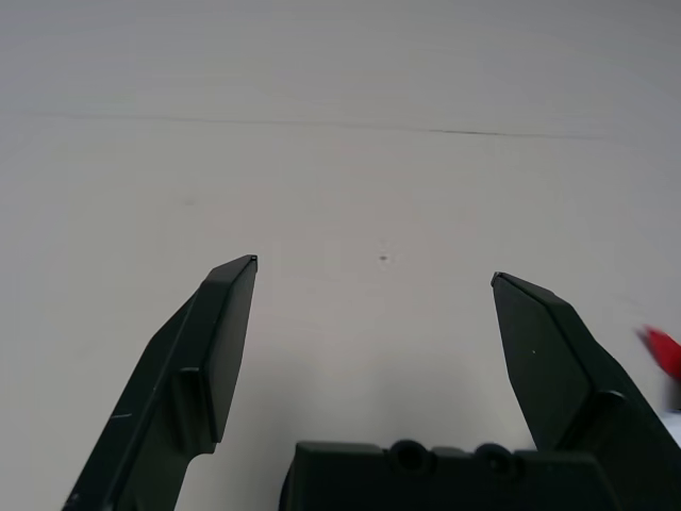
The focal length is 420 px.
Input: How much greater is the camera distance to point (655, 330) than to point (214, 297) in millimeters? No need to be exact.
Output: 140 mm.
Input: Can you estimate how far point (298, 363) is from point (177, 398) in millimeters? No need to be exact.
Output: 133 mm.
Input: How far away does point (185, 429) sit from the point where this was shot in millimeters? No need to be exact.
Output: 82 mm.
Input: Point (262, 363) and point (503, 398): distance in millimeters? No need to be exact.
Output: 118 mm.
